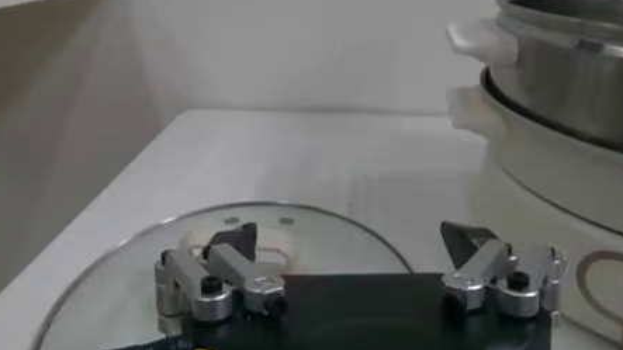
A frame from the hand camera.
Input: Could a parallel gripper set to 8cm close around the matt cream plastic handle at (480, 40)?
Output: Yes.
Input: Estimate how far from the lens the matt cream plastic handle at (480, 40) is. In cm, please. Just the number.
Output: 33.9
